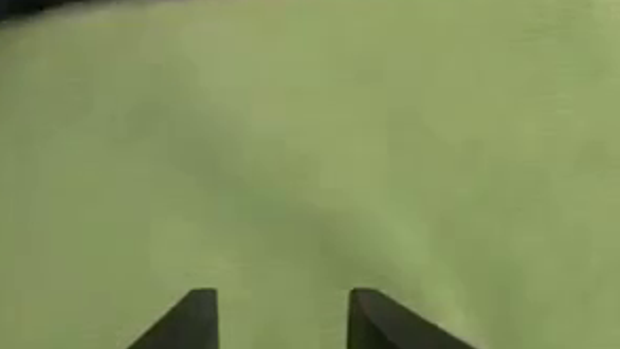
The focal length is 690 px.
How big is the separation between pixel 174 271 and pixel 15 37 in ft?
0.231

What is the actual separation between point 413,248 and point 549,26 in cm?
6.1

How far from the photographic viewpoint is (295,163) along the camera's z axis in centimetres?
15.0

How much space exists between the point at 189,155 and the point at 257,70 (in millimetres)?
25

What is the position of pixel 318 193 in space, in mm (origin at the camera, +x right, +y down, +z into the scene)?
(1, 4, 148)

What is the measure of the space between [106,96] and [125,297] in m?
0.047

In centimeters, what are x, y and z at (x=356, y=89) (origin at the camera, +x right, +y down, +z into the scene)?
(1.0, -1.9, 15.7)

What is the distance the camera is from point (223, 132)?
5.99 inches

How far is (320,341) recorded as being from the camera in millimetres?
140

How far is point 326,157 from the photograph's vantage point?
15.1 centimetres

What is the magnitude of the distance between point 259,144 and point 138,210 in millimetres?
30

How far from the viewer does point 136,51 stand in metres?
0.159

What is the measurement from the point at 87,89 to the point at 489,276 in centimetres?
9.7

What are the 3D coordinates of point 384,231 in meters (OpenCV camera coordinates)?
(0.015, 0.012, 0.146)

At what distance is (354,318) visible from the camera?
0.323 ft

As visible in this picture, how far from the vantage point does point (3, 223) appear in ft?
0.469

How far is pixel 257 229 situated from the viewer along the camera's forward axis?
14.6cm

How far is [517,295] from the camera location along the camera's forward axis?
0.471 ft
